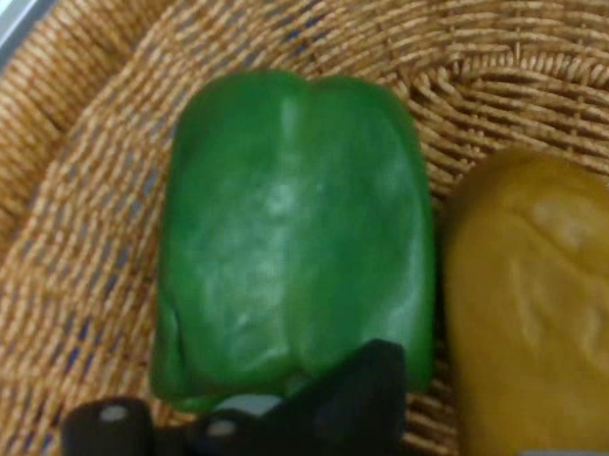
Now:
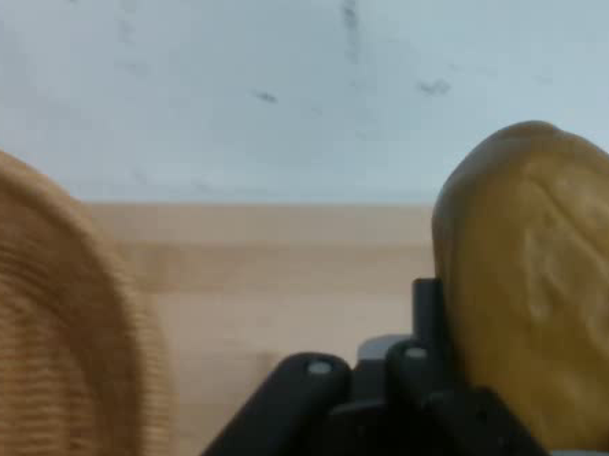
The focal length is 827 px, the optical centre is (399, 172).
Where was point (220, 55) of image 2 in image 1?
out of view
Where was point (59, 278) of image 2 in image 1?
out of view
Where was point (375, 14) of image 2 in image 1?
out of view
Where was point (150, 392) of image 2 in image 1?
out of view
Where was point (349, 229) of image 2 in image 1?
out of view
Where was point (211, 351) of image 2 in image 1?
out of view
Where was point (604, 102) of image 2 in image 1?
out of view
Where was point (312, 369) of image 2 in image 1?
on the gripper
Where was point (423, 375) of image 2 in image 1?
on the gripper
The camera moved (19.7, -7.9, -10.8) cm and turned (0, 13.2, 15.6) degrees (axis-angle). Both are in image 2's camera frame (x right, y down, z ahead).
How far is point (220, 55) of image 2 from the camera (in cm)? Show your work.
In image 1: out of view, so can't triangulate
Depth by eye ≈ 41.7 cm
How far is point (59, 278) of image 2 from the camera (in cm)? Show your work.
In image 1: out of view, so can't triangulate
Depth by eye ≈ 32.2 cm
